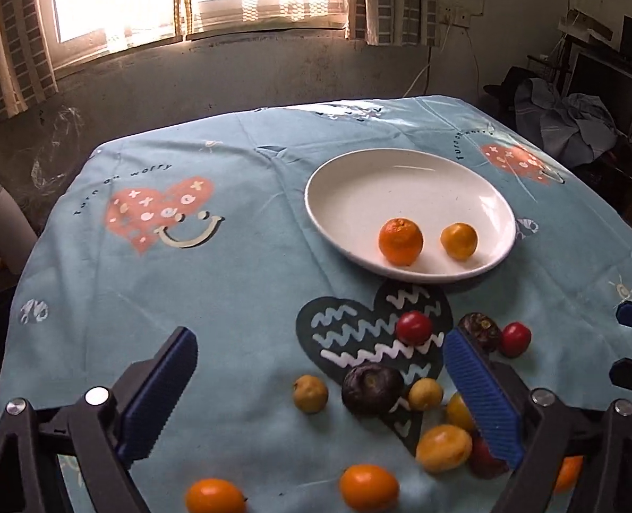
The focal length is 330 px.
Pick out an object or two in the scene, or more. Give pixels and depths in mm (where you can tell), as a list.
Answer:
- white plate (325, 178): 408 mm
- smaller orange fruit (459, 241): 312 mm
- mandarin (400, 242): 307 mm
- white jug (3, 215)

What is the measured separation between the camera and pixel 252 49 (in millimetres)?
909

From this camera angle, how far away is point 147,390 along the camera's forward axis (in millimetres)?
76

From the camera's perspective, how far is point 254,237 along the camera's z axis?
354mm

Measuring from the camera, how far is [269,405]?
22.9 centimetres

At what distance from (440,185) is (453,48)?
105.3cm

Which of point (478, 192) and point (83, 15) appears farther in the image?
point (83, 15)

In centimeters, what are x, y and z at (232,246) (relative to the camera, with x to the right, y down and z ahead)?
(-8.9, -1.0, 34.2)

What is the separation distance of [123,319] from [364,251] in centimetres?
25.1

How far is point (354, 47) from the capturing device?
3.266ft

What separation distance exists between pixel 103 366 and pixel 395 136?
1.717ft

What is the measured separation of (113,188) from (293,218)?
0.279 meters

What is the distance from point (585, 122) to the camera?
836mm

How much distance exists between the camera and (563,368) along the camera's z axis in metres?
0.227

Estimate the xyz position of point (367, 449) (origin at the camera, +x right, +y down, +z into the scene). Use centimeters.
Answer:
(3.7, 14.1, 20.7)

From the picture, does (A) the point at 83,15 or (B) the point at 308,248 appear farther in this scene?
(A) the point at 83,15

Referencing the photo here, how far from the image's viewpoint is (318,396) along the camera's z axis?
220mm

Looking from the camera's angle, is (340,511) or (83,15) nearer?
(340,511)
